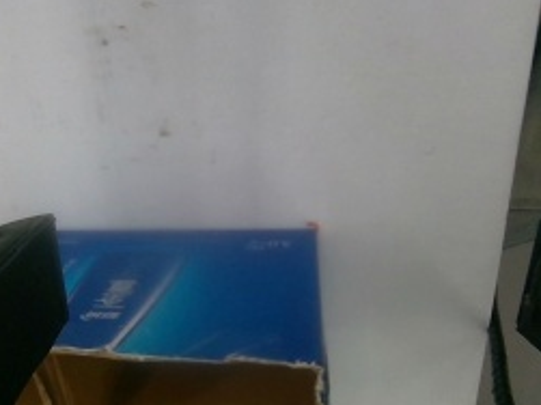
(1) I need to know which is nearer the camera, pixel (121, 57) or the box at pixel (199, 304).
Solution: the box at pixel (199, 304)
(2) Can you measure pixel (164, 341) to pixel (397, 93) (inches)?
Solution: around 9.1 in
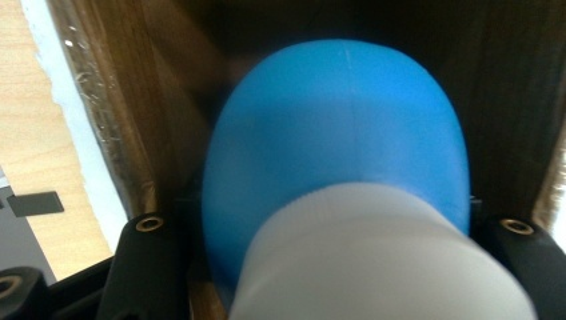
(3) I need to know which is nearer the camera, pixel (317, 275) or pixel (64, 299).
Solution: pixel (317, 275)
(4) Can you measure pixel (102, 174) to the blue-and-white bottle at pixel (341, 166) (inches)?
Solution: around 9.1 in
